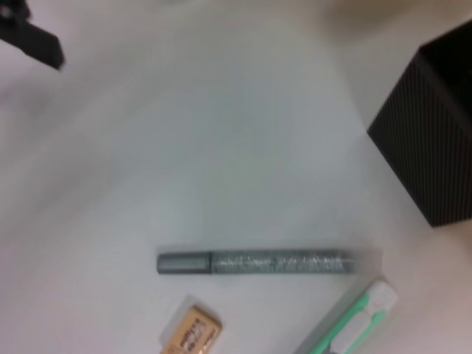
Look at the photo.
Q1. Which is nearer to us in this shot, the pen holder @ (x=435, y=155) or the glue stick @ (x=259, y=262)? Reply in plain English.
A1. Of the two, the pen holder @ (x=435, y=155) and the glue stick @ (x=259, y=262), the one nearest the camera is the pen holder.

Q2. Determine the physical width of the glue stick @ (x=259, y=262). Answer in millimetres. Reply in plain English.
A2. A grasp on the glue stick @ (x=259, y=262) requires a jaw opening of about 14mm.

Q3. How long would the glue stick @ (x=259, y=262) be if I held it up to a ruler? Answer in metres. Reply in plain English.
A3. The length of the glue stick @ (x=259, y=262) is about 0.118m.

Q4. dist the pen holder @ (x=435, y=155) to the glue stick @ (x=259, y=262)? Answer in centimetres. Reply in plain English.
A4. The pen holder @ (x=435, y=155) and the glue stick @ (x=259, y=262) are 11.2cm apart.

